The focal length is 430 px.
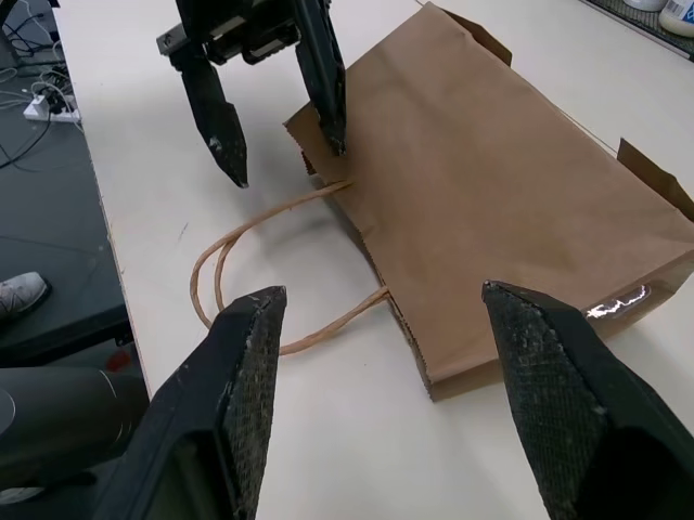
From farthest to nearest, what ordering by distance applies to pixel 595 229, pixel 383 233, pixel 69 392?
pixel 69 392
pixel 383 233
pixel 595 229

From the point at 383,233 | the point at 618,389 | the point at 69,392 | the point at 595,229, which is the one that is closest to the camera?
the point at 618,389

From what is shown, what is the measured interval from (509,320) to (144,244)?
24.6 cm

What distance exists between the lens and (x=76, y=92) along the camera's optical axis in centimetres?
37.3

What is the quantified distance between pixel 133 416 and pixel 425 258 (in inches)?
14.56

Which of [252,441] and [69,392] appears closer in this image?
[252,441]

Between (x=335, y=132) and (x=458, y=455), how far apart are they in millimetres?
179

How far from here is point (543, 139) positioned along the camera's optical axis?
0.21 meters

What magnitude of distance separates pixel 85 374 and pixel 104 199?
0.21 metres

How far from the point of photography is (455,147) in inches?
9.46

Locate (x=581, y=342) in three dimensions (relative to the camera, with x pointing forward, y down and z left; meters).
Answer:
(0.069, 0.014, -0.039)

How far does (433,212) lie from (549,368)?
0.583 feet

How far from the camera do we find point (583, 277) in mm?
184

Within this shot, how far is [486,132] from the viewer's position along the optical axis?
0.758 feet

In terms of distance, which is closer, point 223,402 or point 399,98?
point 223,402

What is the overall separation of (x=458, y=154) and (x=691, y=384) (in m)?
0.18

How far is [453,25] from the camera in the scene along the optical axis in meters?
0.26

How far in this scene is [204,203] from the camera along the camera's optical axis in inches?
11.64

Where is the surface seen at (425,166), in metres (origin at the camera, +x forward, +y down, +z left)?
(0.250, -0.053, -0.049)

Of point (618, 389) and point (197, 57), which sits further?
point (197, 57)

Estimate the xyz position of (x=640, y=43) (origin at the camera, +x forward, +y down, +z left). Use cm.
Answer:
(48.0, -24.2, -33.9)

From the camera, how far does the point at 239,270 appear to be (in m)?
0.26

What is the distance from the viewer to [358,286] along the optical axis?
255mm
